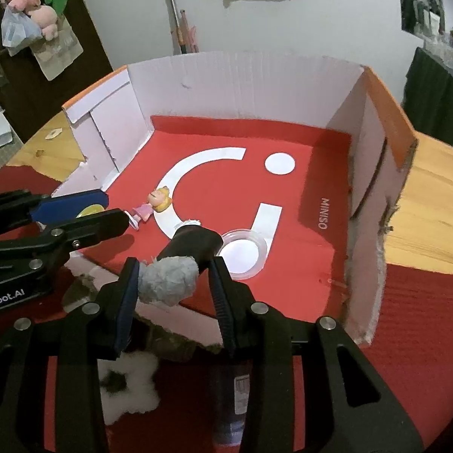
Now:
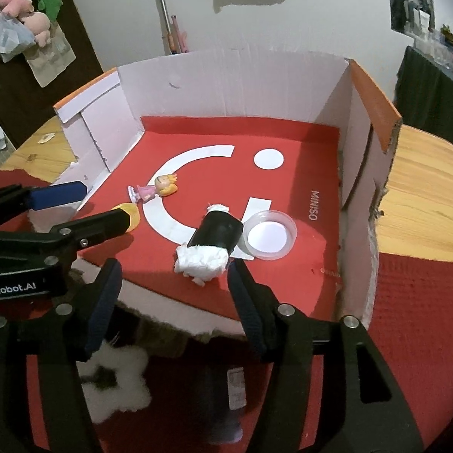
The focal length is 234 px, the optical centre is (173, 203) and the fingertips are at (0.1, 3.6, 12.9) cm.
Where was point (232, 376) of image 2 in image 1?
[238, 383]
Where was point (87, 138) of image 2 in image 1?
[96, 138]
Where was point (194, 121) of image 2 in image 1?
[205, 122]
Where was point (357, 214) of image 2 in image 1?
[366, 226]
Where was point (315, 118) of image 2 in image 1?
[327, 123]
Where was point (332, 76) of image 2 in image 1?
[346, 82]
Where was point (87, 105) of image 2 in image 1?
[96, 105]
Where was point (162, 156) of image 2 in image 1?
[172, 157]
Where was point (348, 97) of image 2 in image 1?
[362, 105]
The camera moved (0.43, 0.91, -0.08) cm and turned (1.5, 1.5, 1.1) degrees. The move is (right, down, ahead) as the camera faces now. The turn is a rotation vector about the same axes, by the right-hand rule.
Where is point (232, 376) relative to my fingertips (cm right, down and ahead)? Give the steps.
Match in image 1: (238, 383)
Lens distortion: too large to triangulate
Depth ≈ 9.8 cm
Right of the camera ≈ 3.2 cm
Down from the camera ≈ 9.3 cm
Offset = (right, down, depth) - fingertips = (3.2, 9.3, 9.8) - (0.1, 3.6, 12.9) = (3.1, 5.7, -3.1) cm
Would closing now pinch that exact spot? no
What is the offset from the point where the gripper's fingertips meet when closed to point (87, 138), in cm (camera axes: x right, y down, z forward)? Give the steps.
Match in image 1: (96, 138)
Lens distortion: small
Corrected for the turn = (96, 138) rotated by (-1.5, -1.5, -1.1) degrees = (89, 146)
Shift in y = 146 - 138 = 8 px, too small to triangulate
Depth ≈ 25.4 cm
Right of the camera ≈ -10.1 cm
Down from the camera ≈ -7.6 cm
Offset = (right, down, depth) - fingertips = (-10.1, -7.6, 25.4) - (0.1, 3.6, 12.9) = (-10.2, -11.2, 12.5) cm
Would closing now pinch that exact spot? no
